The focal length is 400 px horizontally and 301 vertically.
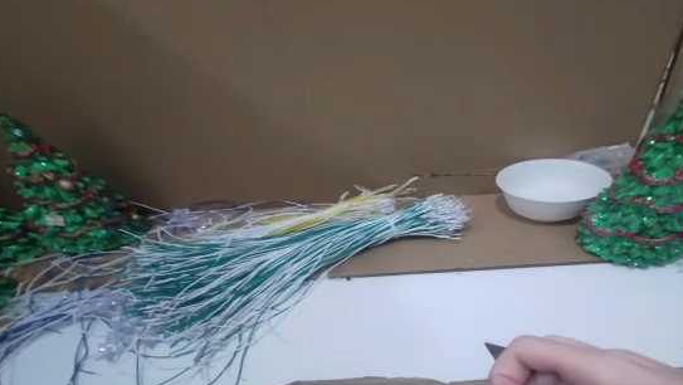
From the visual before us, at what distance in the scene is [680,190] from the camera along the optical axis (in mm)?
274

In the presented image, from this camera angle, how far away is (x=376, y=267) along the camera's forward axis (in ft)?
1.258

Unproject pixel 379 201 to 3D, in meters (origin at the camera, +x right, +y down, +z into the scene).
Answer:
(0.042, 0.012, 0.459)

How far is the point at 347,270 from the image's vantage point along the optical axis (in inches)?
15.51

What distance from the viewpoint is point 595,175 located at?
1.321ft

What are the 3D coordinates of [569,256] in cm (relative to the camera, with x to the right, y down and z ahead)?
(21.4, 7.2, 34.0)

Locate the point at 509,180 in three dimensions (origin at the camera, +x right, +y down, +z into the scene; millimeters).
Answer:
(177, -22, 421)

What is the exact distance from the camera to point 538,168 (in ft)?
1.380

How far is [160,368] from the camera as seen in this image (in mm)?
319

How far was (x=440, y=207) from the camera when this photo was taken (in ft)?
1.353

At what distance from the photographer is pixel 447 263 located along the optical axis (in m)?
0.365

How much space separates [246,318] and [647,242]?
36.1cm

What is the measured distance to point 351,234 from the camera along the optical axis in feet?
1.351
